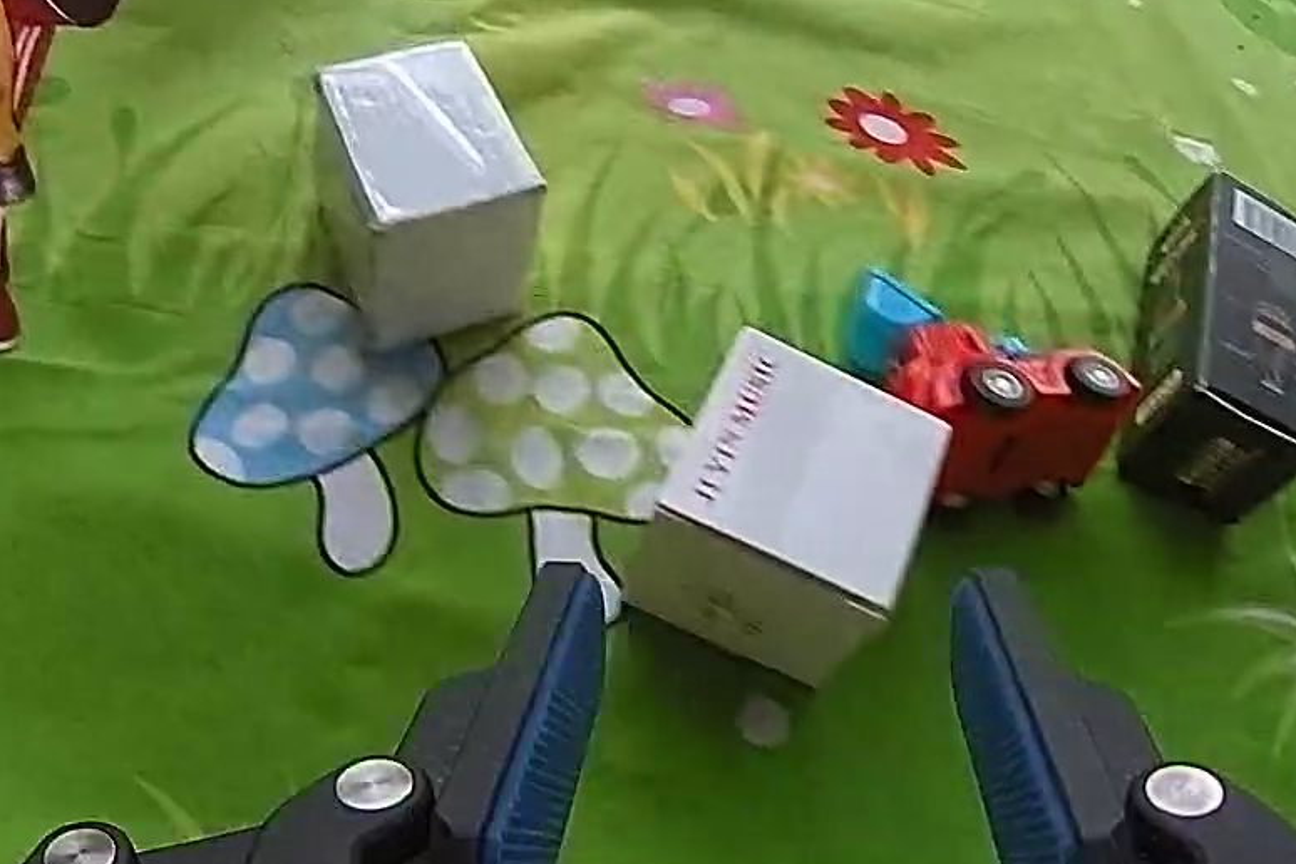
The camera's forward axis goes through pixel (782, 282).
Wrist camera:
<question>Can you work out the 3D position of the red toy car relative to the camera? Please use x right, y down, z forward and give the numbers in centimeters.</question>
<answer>(5.2, 2.0, 20.4)</answer>
